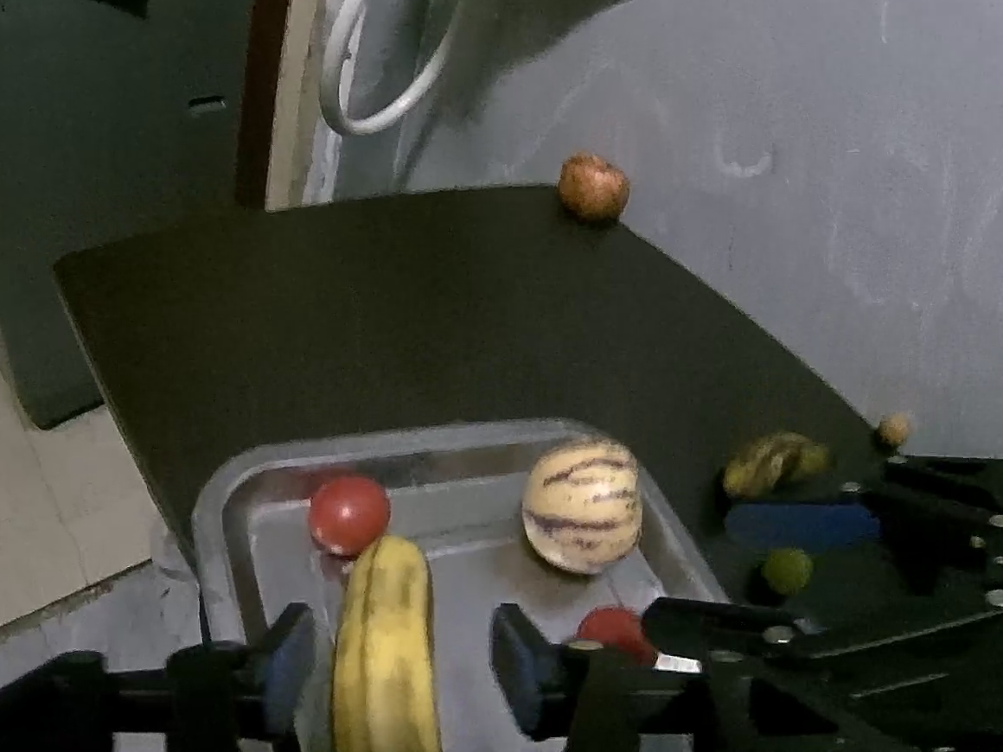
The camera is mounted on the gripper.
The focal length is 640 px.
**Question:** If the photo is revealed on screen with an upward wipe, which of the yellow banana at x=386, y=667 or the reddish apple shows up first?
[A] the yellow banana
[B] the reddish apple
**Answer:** A

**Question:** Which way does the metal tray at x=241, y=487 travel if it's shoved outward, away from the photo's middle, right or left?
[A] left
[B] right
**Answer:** A

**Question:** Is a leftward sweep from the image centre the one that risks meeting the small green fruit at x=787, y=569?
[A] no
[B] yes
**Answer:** A

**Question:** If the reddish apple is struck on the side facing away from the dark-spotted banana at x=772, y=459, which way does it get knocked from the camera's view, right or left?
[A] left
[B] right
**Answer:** B

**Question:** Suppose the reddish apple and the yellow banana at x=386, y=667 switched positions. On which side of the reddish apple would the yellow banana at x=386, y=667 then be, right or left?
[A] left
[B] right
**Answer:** B

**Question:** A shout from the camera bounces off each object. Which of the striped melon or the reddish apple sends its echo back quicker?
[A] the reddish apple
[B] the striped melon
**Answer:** B

